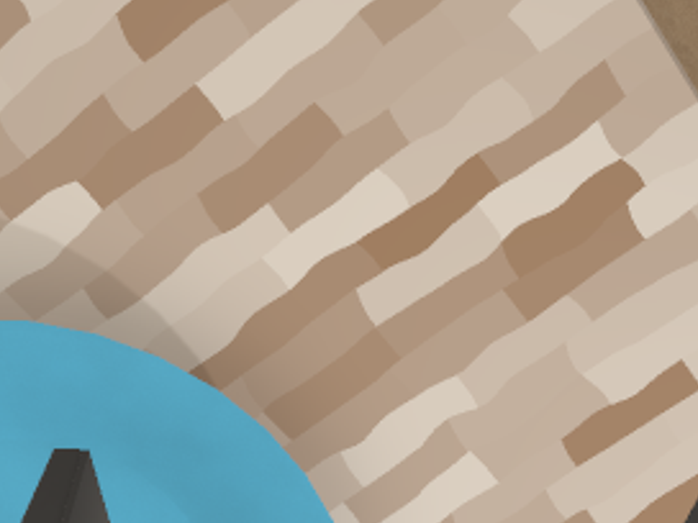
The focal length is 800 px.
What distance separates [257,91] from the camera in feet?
0.747

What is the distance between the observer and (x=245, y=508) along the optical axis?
9.68 inches

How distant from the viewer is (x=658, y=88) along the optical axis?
0.770 feet

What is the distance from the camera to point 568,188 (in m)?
0.240

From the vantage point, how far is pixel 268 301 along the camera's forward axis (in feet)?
0.797
